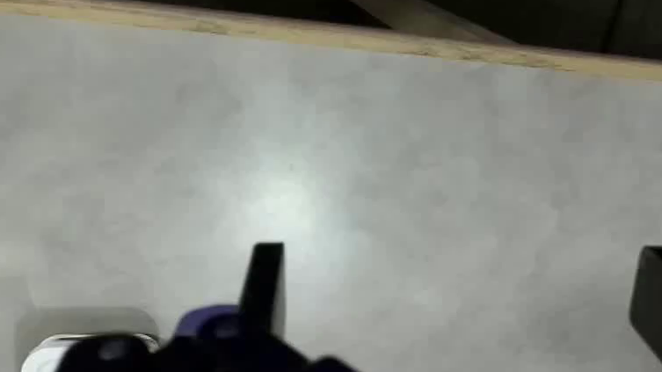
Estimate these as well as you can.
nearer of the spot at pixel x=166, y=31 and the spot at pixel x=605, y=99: The spot at pixel x=166, y=31.
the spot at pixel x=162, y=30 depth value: 42.2 centimetres.
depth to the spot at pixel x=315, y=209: 50.0 centimetres.
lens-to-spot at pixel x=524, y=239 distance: 55.1 centimetres.
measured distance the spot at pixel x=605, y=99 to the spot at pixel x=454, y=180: 13.5 centimetres.
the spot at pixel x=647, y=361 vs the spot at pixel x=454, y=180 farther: The spot at pixel x=647, y=361.
